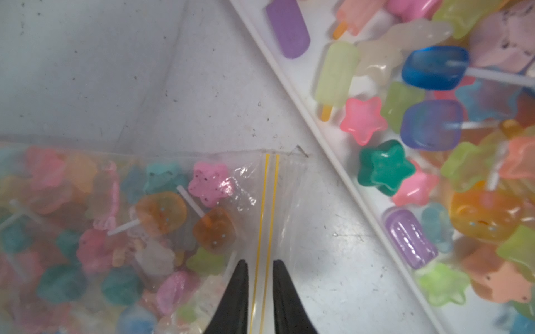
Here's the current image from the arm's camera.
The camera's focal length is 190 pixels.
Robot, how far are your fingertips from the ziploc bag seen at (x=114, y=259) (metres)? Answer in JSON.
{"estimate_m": 0.08}
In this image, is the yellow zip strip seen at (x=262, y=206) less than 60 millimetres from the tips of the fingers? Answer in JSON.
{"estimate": true}
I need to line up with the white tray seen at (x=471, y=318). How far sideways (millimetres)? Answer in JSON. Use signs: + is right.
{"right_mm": 108}
